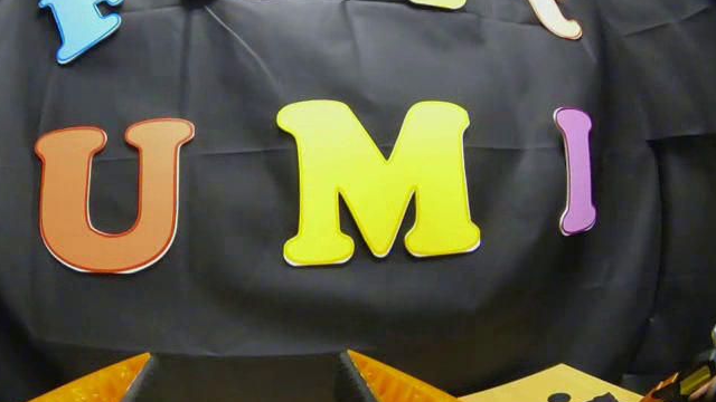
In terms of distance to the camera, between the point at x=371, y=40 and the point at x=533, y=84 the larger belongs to the point at x=533, y=84.
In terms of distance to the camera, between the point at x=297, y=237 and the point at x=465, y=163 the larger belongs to the point at x=465, y=163.
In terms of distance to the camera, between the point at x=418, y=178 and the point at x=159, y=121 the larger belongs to the point at x=418, y=178.
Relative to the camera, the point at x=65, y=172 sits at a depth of 42 centimetres.
